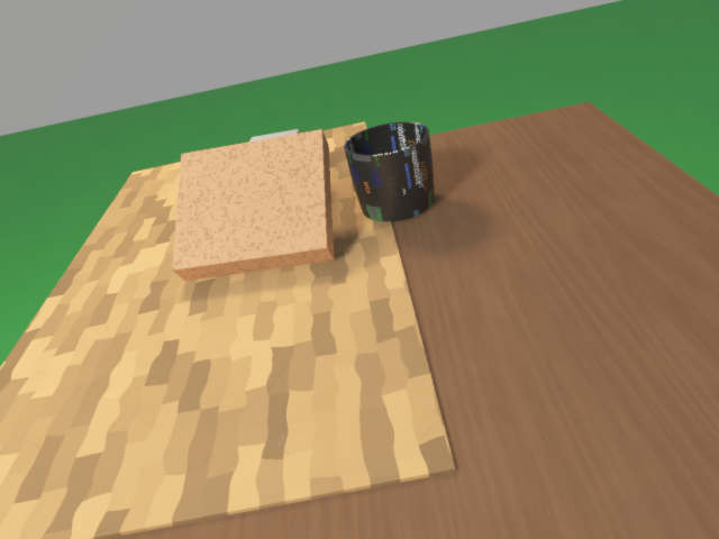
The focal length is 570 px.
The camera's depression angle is 32 deg.
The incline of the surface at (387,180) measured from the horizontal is 88 deg.
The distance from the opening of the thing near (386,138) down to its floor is 7.5 centimeters.
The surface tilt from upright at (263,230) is 57 deg.
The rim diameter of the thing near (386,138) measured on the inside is 8.5 centimeters.
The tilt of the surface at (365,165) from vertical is 1 deg.
